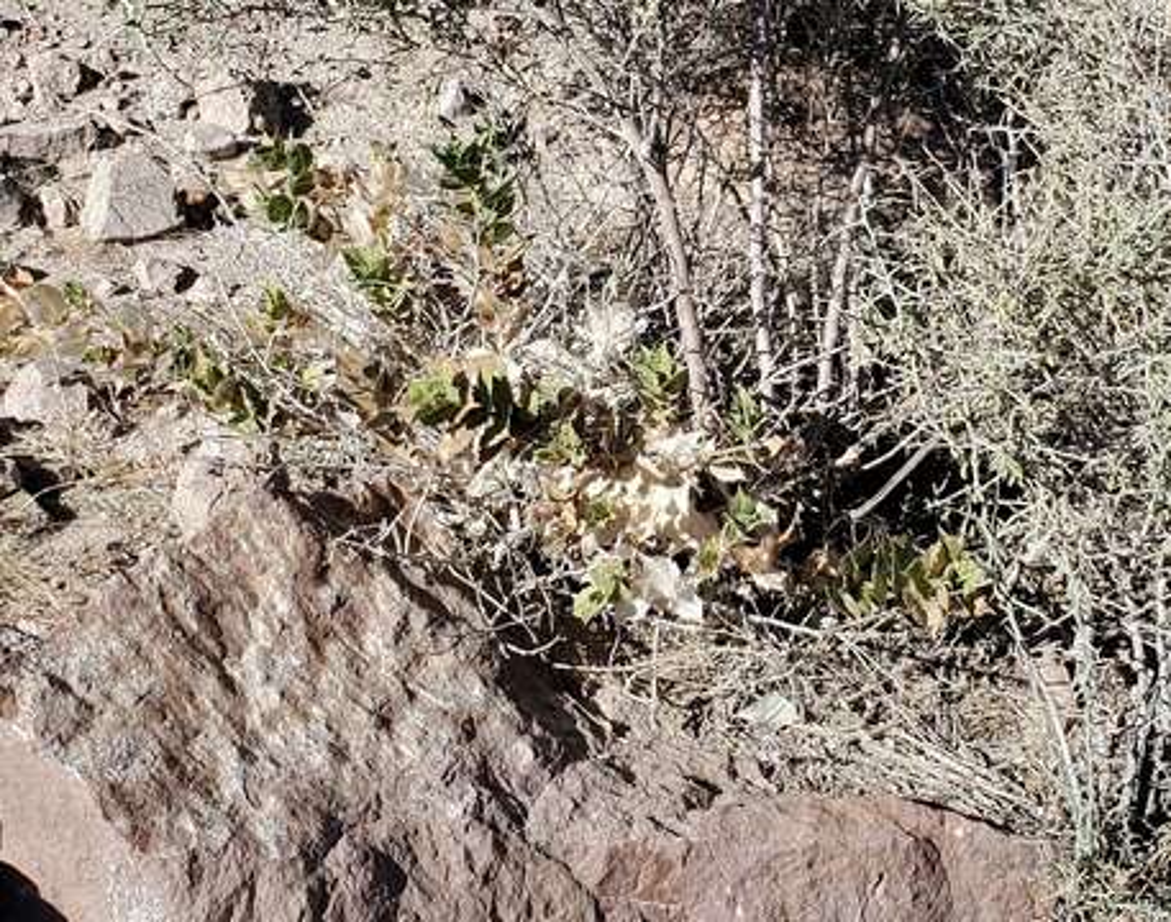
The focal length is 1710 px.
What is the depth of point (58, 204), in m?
4.371
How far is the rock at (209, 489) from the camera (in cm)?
326.8
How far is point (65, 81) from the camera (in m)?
4.793
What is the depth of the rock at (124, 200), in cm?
429.3
